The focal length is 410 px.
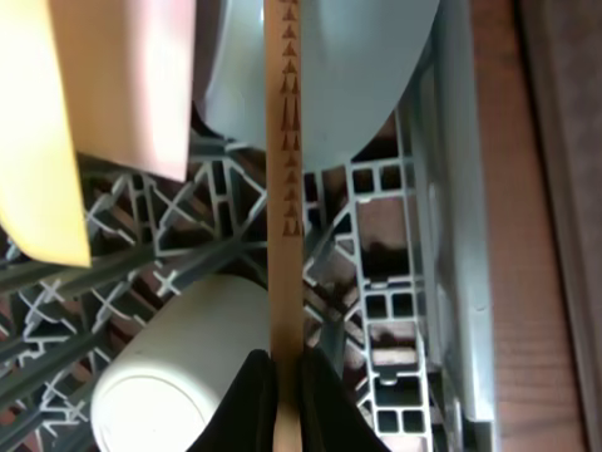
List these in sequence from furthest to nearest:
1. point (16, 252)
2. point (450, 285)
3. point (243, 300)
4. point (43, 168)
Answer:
1. point (16, 252)
2. point (243, 300)
3. point (450, 285)
4. point (43, 168)

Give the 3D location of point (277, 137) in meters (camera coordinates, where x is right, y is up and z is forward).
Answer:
(-0.005, 0.018, 0.084)

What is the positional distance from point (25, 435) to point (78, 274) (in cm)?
15.9

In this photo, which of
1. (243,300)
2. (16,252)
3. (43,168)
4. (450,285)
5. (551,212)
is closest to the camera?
(43,168)

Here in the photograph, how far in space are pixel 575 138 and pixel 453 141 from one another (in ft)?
0.40

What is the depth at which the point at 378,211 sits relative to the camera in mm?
219

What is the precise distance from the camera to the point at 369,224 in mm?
221

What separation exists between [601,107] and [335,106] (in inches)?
6.30

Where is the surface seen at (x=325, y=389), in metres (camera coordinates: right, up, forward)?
(0.004, -0.028, 0.070)

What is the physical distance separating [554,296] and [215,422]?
215 mm

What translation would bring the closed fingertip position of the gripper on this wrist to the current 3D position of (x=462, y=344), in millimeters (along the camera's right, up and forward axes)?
(59, -5, 40)

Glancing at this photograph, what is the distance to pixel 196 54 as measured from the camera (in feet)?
0.37

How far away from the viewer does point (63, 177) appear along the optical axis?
97 mm

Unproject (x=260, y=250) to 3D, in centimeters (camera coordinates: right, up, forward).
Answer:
(-2.3, -1.4, 22.6)

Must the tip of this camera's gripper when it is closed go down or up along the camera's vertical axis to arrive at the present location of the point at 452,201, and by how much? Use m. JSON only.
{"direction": "up", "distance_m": 0.041}

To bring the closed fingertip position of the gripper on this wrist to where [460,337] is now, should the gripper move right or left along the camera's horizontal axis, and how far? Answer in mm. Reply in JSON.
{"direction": "right", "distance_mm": 58}

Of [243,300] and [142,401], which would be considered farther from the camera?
[243,300]

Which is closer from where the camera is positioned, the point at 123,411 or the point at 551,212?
the point at 123,411

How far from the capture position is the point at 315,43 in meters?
0.11

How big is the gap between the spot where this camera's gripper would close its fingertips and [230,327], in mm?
80

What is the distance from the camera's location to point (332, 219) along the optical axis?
0.22 m

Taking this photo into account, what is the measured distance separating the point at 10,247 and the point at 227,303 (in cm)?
16.6

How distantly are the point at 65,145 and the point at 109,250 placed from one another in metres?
0.17

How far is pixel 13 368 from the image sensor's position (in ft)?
0.87

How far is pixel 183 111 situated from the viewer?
4.67 inches

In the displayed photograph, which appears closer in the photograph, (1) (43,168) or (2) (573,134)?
(1) (43,168)

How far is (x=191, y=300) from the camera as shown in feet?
0.62
